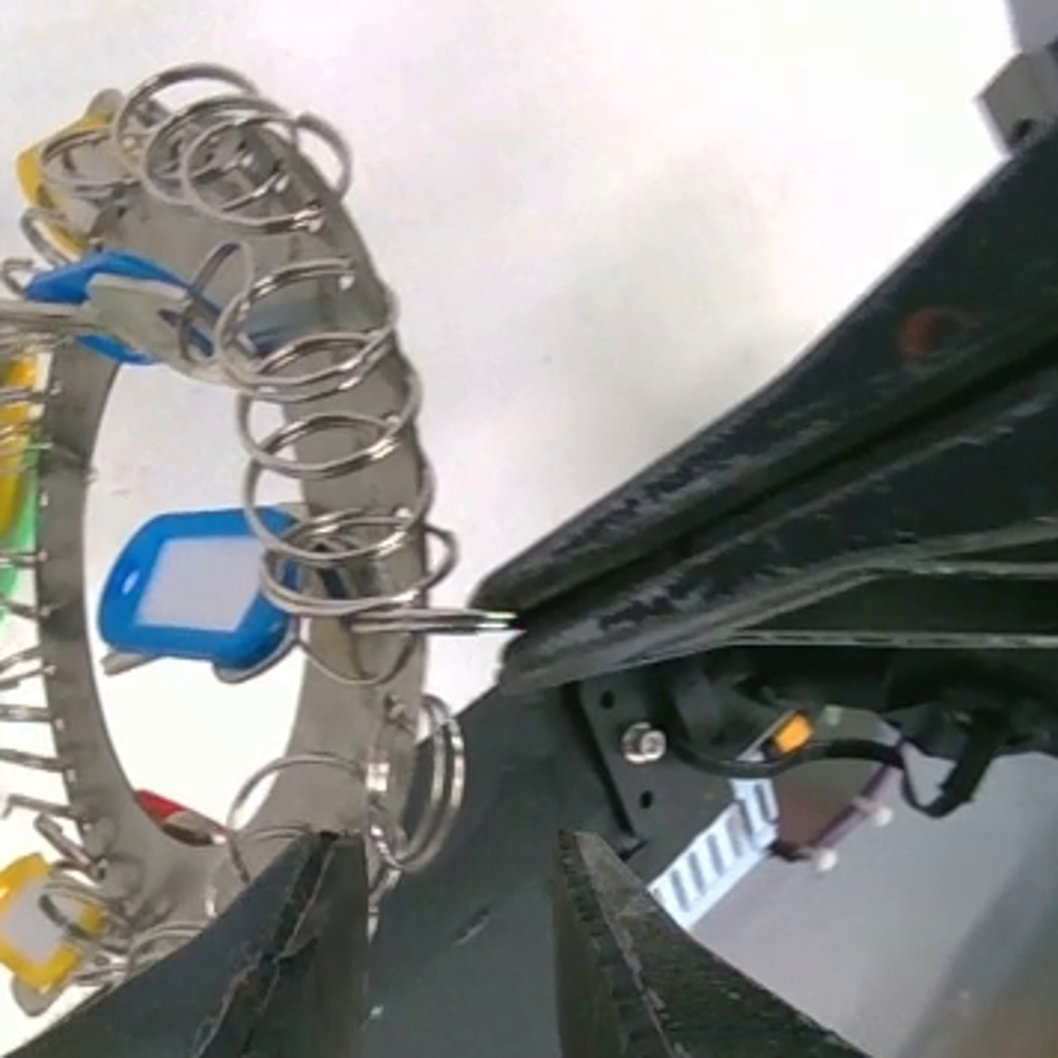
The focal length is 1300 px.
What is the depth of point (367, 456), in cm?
15.9
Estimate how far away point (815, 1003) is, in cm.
52.1
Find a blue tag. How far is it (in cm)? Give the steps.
Position in the image: (185, 610)
Edges: (187, 657), (210, 513)
Size in pixels = sqrt((210 - 187)^2 + (657 - 513)^2) = 146 px
Actual size: about 2.0 cm
Distance = focal length * actual size / size in pixels = 1300 * 2.0 / 146 = 17.8 cm
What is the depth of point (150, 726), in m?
0.34
